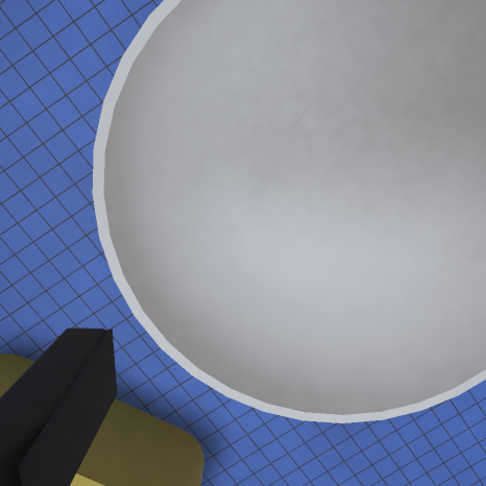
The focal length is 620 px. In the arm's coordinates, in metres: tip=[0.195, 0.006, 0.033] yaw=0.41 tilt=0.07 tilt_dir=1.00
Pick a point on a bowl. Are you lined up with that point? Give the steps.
Bowl: pixel (348, 188)
Where the gripper would land: (311, 222)
Error right in the picture ~ 0.012 m
Error up in the picture ~ 0.012 m
Picture right, in the arm's axes = (cos(yaw), sin(yaw)) = (cos(0.41), sin(0.41)) = (0.917, 0.399)
Picture up, in the arm's axes = (-sin(yaw), cos(yaw)) = (-0.399, 0.917)
Move = error right * picture right + error up * picture up = 0.012 * (0.917, 0.399) + 0.012 * (-0.399, 0.917) = (0.006, 0.016) m
New position = tip + move = (0.195, 0.006) + (0.006, 0.016) = (0.201, 0.022) m
Length of the move = sqrt(0.006**2 + 0.016**2) = 0.017 m
Lined up (within 0.02 m)? 0.017 < 0.02, so yes
